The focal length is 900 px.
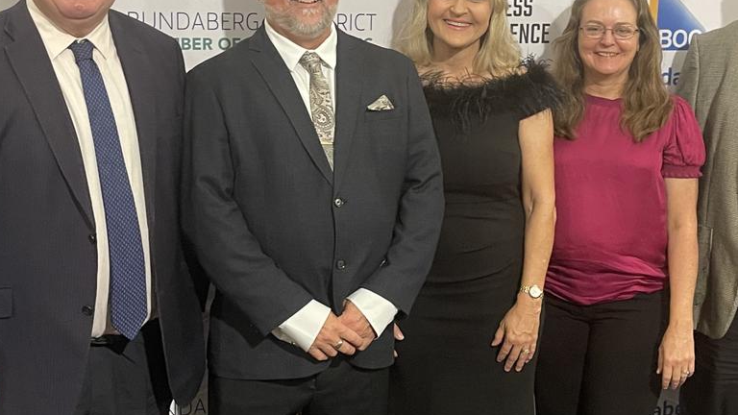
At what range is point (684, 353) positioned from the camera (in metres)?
2.80

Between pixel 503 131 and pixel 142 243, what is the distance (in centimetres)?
103

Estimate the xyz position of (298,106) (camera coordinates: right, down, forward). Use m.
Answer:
(-0.17, -0.25, 2.19)

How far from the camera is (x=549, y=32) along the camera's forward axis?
10.3ft

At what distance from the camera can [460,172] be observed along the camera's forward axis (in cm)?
248

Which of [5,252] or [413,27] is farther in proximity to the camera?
[413,27]

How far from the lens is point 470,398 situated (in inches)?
102

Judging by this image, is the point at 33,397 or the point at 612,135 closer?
the point at 33,397

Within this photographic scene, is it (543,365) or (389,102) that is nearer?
(389,102)

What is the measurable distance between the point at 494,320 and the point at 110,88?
1.23m

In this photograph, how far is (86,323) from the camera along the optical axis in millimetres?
2017

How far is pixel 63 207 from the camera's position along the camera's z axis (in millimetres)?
1966

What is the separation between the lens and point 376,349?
2308mm

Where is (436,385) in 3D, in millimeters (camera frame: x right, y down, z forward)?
(192, 507, 2567)

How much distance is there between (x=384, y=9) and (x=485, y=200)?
78 cm

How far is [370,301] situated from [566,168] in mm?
805

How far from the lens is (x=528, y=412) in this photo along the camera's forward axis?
265 centimetres

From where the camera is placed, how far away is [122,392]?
2149 mm

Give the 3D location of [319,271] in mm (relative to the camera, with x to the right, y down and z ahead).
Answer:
(-123, 157, 2206)

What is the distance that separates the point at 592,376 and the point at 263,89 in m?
1.34

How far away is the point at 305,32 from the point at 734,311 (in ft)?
5.39
